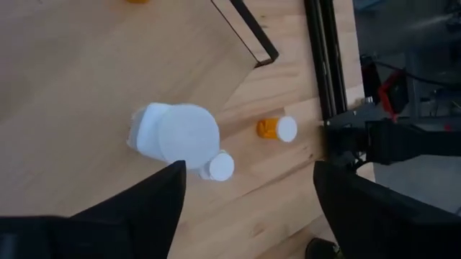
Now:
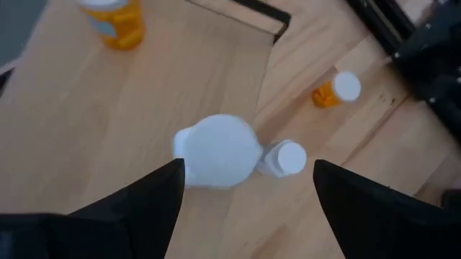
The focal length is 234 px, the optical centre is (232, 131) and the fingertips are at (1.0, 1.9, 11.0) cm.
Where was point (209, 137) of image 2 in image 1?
[185, 123]
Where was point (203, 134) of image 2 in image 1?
[181, 118]
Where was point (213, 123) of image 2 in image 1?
[193, 112]
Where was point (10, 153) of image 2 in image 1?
out of view
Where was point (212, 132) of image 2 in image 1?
[189, 120]
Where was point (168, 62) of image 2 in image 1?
[162, 34]
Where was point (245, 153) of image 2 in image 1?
[207, 149]
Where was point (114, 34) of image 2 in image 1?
out of view
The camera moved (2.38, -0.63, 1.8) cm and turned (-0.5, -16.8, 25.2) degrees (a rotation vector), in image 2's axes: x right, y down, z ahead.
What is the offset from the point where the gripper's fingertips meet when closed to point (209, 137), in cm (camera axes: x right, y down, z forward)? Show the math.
Match in image 1: (185, 123)
Lens distortion: small
Corrected for the turn = (185, 123) rotated by (0.5, 16.8, -25.2) degrees = (253, 127)
Parallax in x = 253 - 209 = 44 px
Pixels from centre = 253 - 232 = 21 px
Depth = (focal length * move right - pixels from centre * move ahead) / parallax = (234 * 2.38 - 21 * 1.8) / 44 = (556.92 - 37.8) / 44 = 519.12 / 44 = 11.8 cm
Right of the camera = (x - centre x) * depth / focal length = (209 - 232) * 11.8 / 234 = -1.2 cm
Down from the camera = (y - centre y) * depth / focal length = (137 - 131) * 11.8 / 234 = 0.3 cm
From the fingertips = (right, down, depth) - fingertips = (-1.2, 0.3, 11.8) - (1.0, 1.9, 11.0) = (-2.2, -1.6, 0.8) cm
Between the fingers? maybe
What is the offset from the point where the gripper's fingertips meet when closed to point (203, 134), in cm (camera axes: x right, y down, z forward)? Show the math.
Match in image 1: (181, 118)
Lens distortion: small
Corrected for the turn = (181, 118) rotated by (0.5, 16.8, -25.2) degrees = (247, 124)
Parallax in x = 247 - 203 = 44 px
Pixels from centre = 247 - 232 = 15 px
Depth = (focal length * move right - pixels from centre * move ahead) / parallax = (234 * 2.38 - 15 * 1.8) / 44 = (556.92 - 27) / 44 = 529.92 / 44 = 12.0 cm
Right of the camera = (x - centre x) * depth / focal length = (203 - 232) * 12.0 / 234 = -1.5 cm
Down from the camera = (y - centre y) * depth / focal length = (134 - 131) * 12.0 / 234 = 0.2 cm
From the fingertips = (right, down, depth) - fingertips = (-1.5, 0.2, 12.0) - (1.0, 1.9, 11.0) = (-2.5, -1.7, 1.0) cm
Between the fingers? no
